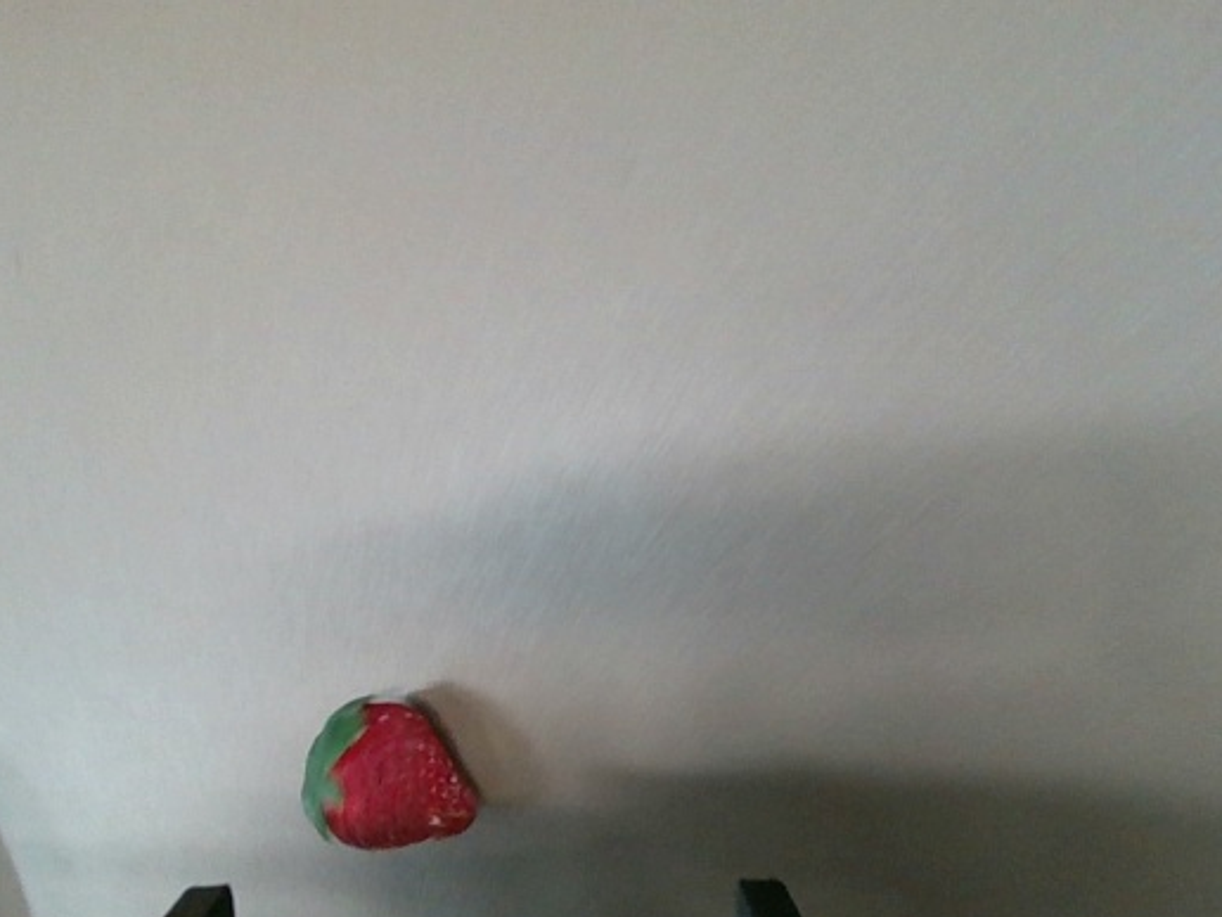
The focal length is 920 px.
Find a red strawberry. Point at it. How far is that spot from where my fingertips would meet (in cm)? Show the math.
Where the fingertips would meet: at (488, 906), depth ~ 16.4 cm
Red strawberry: at (387, 787), depth ~ 20.0 cm
Forward = object depth - fingertip depth = 20.0 - 16.4 = 3.6 cm
Right of the fingertips ~ -2.4 cm
Down from the fingertips ~ -1.3 cm
Distance = sqrt(forward**2 + right**2 + down**2) = sqrt(3.6**2 + (-2.4)**2 + (-1.3)**2) = 4.5 cm
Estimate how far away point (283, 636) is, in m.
0.232
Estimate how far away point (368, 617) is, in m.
0.214
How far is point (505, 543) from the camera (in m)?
0.189
